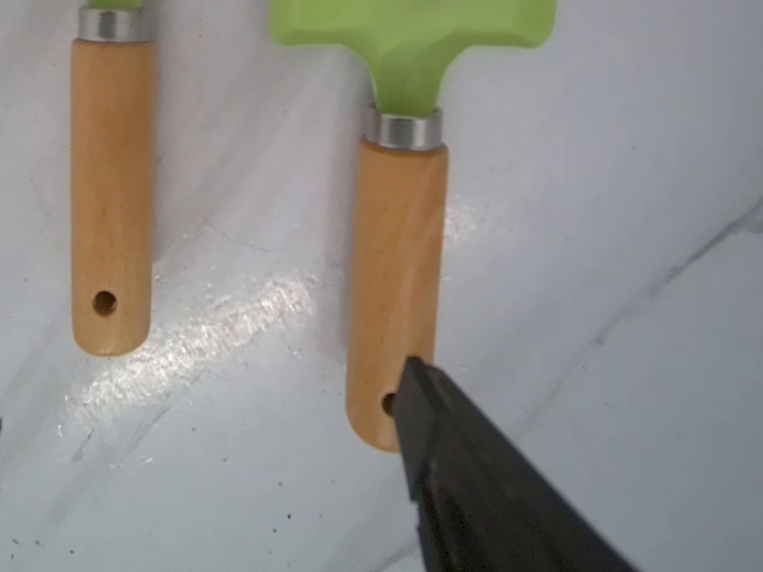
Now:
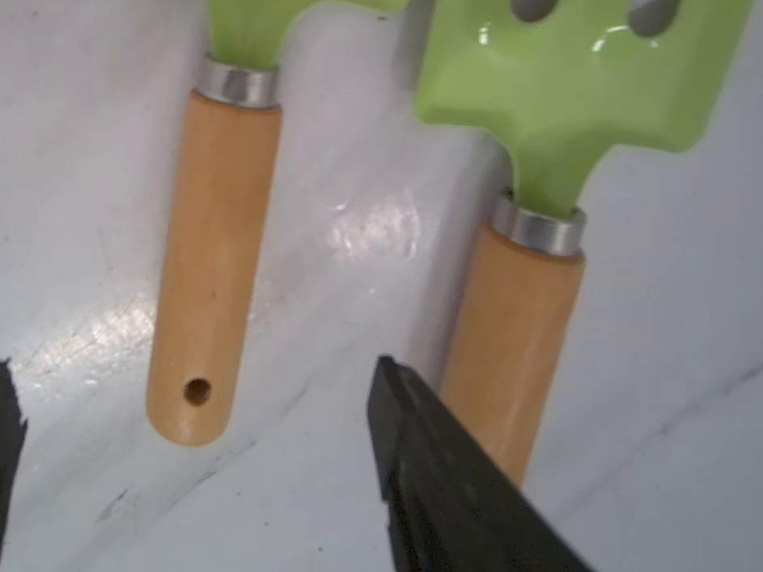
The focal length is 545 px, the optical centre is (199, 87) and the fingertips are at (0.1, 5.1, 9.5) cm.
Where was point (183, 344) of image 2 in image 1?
[87, 261]
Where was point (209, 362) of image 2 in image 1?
[110, 275]
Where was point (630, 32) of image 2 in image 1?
out of view
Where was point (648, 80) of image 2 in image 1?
out of view
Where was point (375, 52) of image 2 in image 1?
out of view
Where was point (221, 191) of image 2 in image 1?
[98, 118]
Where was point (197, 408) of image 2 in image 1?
[106, 319]
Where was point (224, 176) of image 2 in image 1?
[99, 105]
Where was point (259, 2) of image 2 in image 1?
out of view
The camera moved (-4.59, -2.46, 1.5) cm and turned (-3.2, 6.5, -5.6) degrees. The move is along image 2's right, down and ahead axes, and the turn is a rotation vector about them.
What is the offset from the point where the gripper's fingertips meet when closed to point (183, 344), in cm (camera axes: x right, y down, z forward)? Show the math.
Same point in image 1: (87, 261)
Lens distortion: small
With the camera's turn undone = (87, 261) rotated by (3.2, -6.5, 5.6) degrees = (8, 218)
Shift in x = 8 - 183 = -175 px
Pixels from centre = 8 - 199 = -191 px
Depth = (focal length · move right - pixels from centre · move ahead) / shift = (545 · (-4.59) - (-191) · 1.5) / (-175) = (-2501.55 - (-286.5)) / (-175) = -2215.05 / (-175) = 12.7 cm
Right of the camera ≈ -0.4 cm
Down from the camera ≈ 5.5 cm
Offset = (right, down, depth) - fingertips = (-0.4, 5.5, 12.7) - (0.1, 5.1, 9.5) = (-0.5, 0.4, 3.2) cm
Is that point where the fingertips would close? no
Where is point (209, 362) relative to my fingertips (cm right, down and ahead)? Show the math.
Same point in image 1: (110, 275)
Lens distortion: small
With the camera's turn undone = (110, 275) rotated by (3.2, -6.5, 5.6) degrees = (30, 234)
Shift in x = 30 - 209 = -179 px
Pixels from centre = 30 - 199 = -169 px
Depth = (focal length · move right - pixels from centre · move ahead) / shift = (545 · (-4.59) - (-169) · 1.5) / (-179) = (-2501.55 - (-253.5)) / (-179) = -2248.05 / (-179) = 12.6 cm
Right of the camera ≈ 0.2 cm
Down from the camera ≈ 5.9 cm
Offset = (right, down, depth) - fingertips = (0.2, 5.9, 12.6) - (0.1, 5.1, 9.5) = (0.1, 0.8, 3.1) cm
Is that point where the fingertips would close? no
